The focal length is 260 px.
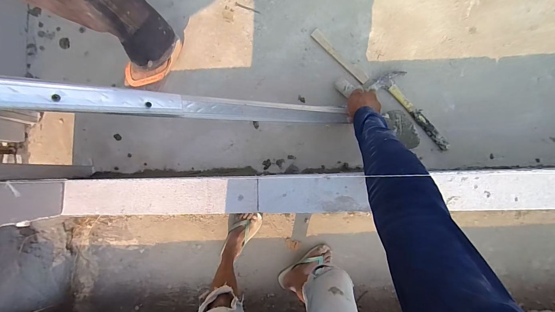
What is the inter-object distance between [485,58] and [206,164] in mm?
800

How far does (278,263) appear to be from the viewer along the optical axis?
1.21 meters

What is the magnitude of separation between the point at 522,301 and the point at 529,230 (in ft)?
0.95

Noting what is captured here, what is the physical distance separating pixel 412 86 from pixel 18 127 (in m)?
1.13

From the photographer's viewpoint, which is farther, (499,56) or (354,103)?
(499,56)

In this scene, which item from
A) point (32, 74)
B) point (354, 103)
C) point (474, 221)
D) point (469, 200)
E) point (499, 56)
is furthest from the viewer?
point (474, 221)

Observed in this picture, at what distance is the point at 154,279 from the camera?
1258mm

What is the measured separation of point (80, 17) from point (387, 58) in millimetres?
709

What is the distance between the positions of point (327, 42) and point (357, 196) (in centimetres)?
44.9

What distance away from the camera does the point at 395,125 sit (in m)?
0.68

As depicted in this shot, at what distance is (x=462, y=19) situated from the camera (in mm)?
705

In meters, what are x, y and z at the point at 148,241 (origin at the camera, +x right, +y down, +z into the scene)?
(-0.618, 0.413, 1.262)

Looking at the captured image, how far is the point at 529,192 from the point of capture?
0.49 metres

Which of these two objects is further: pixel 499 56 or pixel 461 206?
pixel 499 56

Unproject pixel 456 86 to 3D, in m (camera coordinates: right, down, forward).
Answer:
(0.477, -0.185, 0.699)

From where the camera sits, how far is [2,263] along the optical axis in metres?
1.12

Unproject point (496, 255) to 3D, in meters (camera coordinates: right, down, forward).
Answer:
(0.925, 0.423, 1.112)

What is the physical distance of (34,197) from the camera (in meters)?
0.49

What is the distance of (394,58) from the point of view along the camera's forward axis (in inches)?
28.32

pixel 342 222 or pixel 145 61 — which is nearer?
pixel 145 61

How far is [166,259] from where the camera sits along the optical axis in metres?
1.25

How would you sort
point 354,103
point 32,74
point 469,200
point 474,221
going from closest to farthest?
point 469,200 < point 354,103 < point 32,74 < point 474,221

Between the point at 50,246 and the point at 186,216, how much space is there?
680 mm
